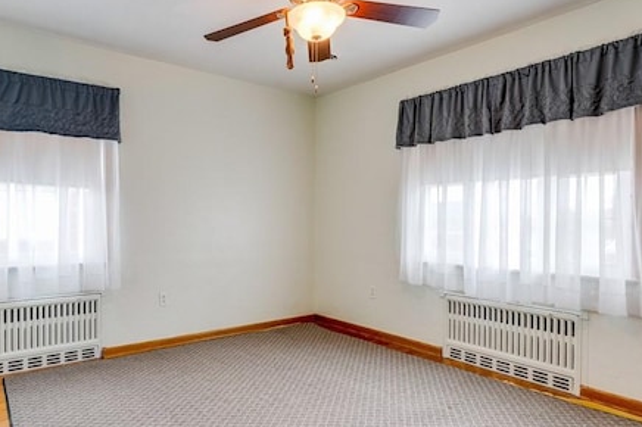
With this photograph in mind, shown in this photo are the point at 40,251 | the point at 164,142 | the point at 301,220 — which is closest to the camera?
the point at 40,251

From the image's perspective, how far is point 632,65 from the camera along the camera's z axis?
2.92 metres

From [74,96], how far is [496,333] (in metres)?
3.59

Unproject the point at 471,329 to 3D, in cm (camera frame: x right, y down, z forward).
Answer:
(115, 90, 371)

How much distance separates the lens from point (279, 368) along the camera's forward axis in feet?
11.5

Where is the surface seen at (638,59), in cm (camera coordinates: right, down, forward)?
(178, -86, 291)

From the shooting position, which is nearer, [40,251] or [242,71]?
[40,251]

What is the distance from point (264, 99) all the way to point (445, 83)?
1.75 meters

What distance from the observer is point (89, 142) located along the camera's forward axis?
3436 mm

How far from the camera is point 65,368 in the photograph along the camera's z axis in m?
3.26

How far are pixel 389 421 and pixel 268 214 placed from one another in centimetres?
259

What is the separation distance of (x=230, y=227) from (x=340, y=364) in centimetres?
168

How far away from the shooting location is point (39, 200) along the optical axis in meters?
3.16

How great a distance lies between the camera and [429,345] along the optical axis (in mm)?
3992

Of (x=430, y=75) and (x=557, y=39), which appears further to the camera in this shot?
(x=430, y=75)

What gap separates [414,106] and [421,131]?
0.79ft

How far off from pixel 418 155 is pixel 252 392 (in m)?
2.33

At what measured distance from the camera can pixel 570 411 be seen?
2.93 m

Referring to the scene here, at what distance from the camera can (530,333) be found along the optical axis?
339 centimetres

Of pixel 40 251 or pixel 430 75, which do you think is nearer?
pixel 40 251

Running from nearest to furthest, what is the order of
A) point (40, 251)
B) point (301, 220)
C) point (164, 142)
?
point (40, 251), point (164, 142), point (301, 220)

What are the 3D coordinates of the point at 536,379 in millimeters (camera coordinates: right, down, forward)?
(1468, 1145, 3351)

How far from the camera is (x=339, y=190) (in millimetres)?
4852
